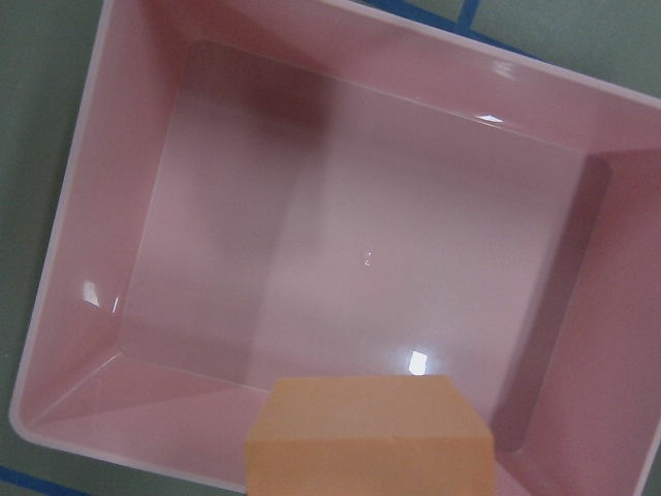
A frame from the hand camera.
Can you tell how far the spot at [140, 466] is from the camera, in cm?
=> 24 cm.
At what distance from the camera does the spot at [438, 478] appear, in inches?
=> 5 in.
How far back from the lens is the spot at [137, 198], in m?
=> 0.30 m.
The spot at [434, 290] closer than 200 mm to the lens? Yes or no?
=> No.
